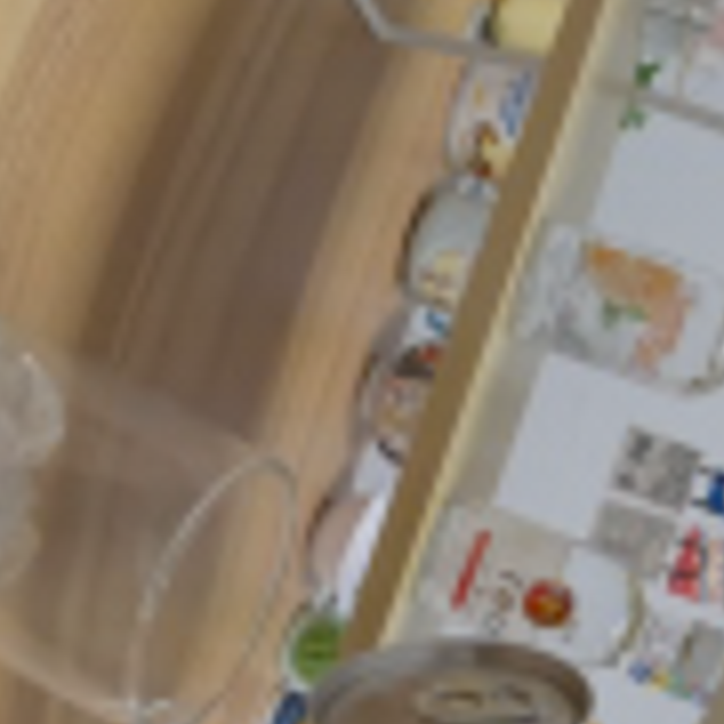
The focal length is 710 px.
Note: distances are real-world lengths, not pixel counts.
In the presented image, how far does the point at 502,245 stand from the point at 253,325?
0.242 meters

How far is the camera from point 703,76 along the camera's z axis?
156.5 cm

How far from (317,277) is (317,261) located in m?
0.013

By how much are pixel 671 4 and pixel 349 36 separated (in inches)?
15.65

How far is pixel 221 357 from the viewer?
0.377m

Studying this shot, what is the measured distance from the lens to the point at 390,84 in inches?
17.87

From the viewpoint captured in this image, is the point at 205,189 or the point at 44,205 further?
the point at 205,189

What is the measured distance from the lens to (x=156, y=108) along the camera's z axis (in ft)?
0.852

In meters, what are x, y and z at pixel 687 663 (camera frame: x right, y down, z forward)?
(0.098, 0.091, 0.183)

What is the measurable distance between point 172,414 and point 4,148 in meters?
0.126

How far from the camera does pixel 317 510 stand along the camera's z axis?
629mm

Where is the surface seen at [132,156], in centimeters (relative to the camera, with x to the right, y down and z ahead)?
(-9.0, -8.1, 25.7)

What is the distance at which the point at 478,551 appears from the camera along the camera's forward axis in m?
0.194

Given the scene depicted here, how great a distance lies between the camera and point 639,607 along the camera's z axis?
18.7cm

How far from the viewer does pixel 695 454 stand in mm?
1811

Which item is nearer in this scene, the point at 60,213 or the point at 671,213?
the point at 60,213

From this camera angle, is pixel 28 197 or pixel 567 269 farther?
pixel 28 197

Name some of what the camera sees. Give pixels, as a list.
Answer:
- clear glass (36, 526)
